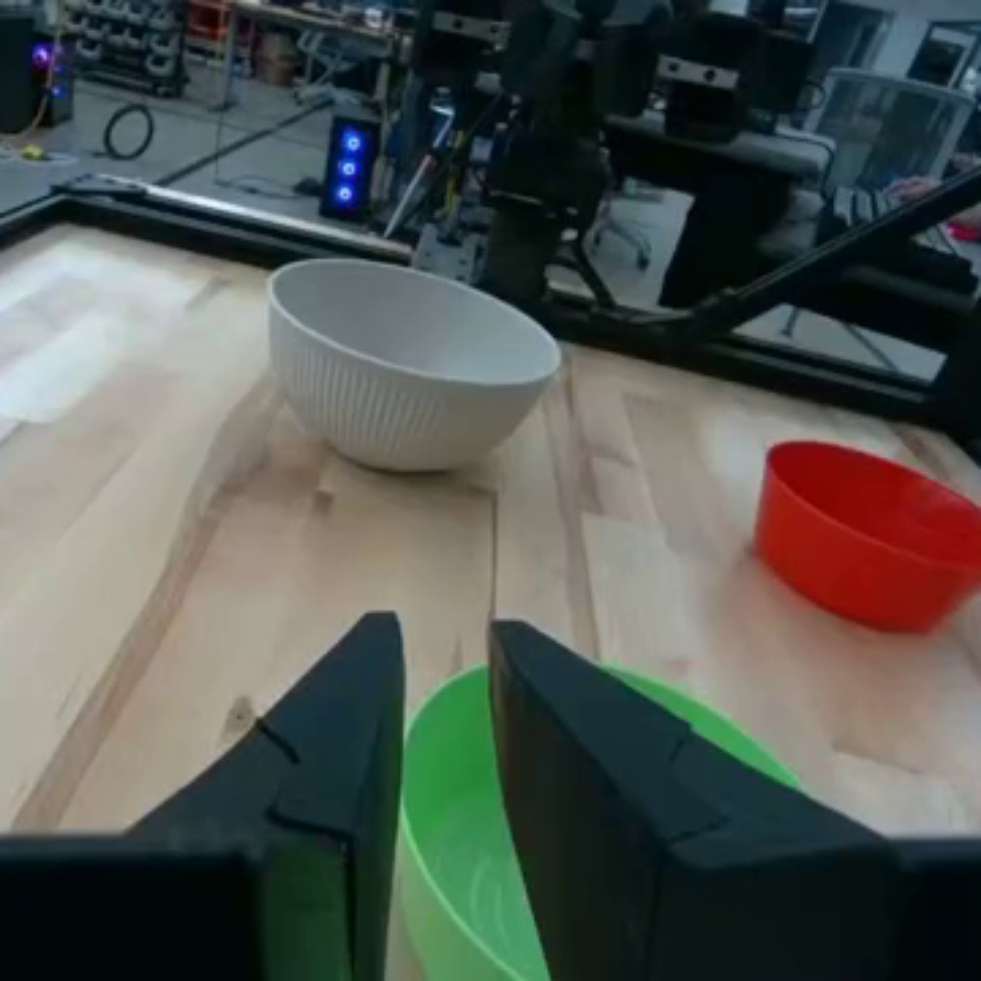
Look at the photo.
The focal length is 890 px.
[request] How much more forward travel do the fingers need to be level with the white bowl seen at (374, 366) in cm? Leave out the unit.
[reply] 27.7
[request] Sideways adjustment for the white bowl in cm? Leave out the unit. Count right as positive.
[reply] -0.8
